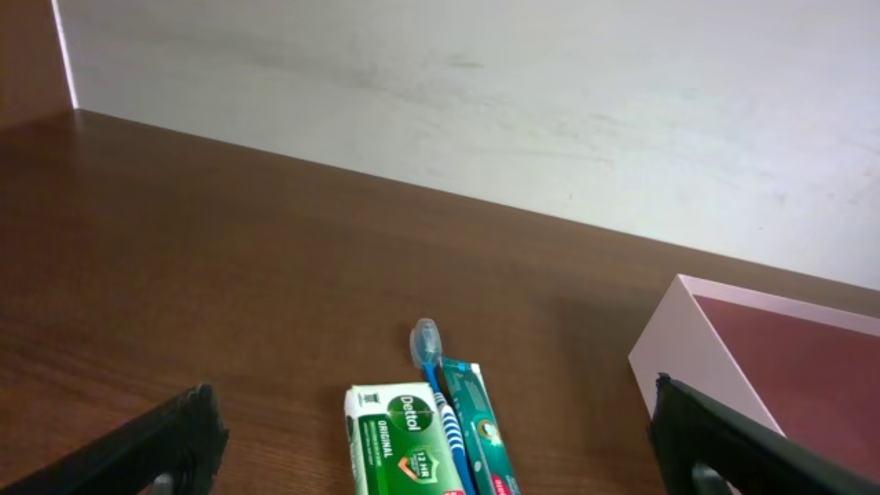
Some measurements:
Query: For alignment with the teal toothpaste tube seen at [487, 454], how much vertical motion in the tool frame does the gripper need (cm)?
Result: Just 15.3 centimeters down.
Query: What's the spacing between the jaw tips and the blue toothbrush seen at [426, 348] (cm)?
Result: The gap is 23.8 centimeters.
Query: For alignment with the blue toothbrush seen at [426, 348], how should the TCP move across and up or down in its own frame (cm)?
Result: Go 1.0 centimeters left and 13.9 centimeters down.
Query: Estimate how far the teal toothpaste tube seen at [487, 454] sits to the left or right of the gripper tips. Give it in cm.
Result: 2.8 centimeters right, more or less.
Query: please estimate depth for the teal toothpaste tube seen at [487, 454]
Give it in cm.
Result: Somewhere near 26.3 centimeters.
